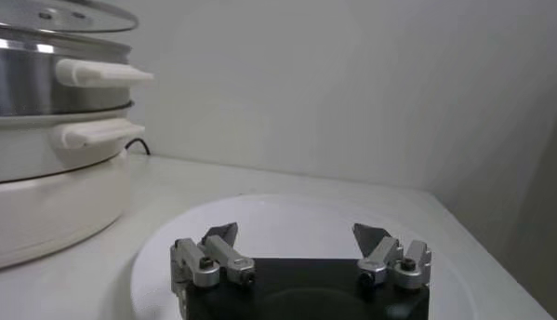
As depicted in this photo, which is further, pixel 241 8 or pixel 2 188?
pixel 241 8

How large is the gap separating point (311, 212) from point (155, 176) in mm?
313

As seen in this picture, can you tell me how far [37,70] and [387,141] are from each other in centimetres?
55.5

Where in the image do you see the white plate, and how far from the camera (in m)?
(288,213), 0.438 m

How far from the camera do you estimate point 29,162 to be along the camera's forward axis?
27.9cm

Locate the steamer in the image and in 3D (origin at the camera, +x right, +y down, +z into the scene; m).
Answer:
(36, 74), at (-0.209, -0.074, 0.263)

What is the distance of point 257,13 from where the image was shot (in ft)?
1.96

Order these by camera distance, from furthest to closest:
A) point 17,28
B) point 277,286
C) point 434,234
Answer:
point 434,234 → point 17,28 → point 277,286

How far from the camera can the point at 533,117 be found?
563 mm

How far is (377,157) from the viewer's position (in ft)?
2.05

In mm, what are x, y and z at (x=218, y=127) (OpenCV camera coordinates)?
(-130, -69, 659)

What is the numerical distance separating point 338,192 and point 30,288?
0.46 metres

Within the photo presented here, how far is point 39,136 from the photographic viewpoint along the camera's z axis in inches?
10.91

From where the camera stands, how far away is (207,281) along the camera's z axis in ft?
0.46

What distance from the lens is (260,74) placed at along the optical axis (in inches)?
24.48

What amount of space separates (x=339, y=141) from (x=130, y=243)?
0.42 meters

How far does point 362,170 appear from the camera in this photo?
636mm

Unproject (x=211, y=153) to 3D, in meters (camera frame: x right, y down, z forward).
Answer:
(-0.148, -0.013, 0.675)

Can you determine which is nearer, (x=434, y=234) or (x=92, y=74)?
(x=92, y=74)
